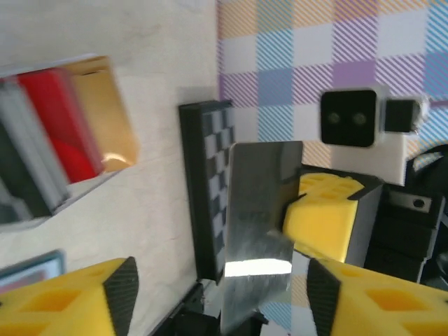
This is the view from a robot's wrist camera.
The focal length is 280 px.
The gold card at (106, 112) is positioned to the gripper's left.
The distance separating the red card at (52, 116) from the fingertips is 17.7 centimeters.
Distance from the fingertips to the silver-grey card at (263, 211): 4.5 centimeters.
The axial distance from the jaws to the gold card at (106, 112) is 15.8 centimeters.
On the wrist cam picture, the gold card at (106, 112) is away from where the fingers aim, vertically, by 1.4 centimeters up.
